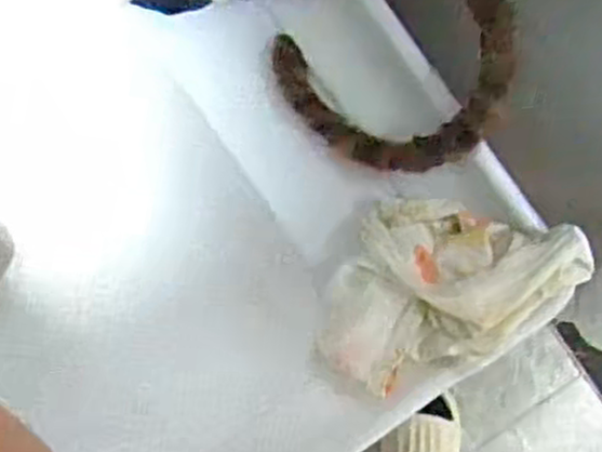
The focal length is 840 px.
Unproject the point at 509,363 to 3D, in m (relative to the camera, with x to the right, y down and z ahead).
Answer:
(0.326, 0.216, 1.310)

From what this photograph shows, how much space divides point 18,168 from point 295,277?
25.4 centimetres

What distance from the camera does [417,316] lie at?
527mm

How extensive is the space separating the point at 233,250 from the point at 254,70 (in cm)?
12.6

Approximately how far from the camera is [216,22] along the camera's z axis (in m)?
0.565

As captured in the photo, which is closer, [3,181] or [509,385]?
[3,181]

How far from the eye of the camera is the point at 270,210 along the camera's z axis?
580 mm

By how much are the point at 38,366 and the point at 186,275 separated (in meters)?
0.157

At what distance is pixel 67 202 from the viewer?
0.684 m

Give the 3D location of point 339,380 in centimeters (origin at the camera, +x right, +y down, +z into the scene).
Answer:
(2.5, 10.0, 54.4)

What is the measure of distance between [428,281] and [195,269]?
0.189 metres

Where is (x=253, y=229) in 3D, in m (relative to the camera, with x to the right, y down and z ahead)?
(-0.033, 0.003, 0.589)

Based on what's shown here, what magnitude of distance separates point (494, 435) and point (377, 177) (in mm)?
889

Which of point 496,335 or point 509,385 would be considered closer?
point 496,335

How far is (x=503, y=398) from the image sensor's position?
1.312m

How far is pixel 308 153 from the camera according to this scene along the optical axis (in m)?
0.561

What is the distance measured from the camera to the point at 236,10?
560 millimetres

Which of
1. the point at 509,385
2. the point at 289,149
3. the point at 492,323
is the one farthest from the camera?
the point at 509,385

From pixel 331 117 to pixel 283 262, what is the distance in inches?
4.06

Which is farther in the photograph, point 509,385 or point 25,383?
point 509,385

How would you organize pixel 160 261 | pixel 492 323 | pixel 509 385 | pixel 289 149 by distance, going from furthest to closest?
1. pixel 509 385
2. pixel 160 261
3. pixel 289 149
4. pixel 492 323

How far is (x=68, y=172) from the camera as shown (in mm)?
677

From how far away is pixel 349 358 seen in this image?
1.733ft
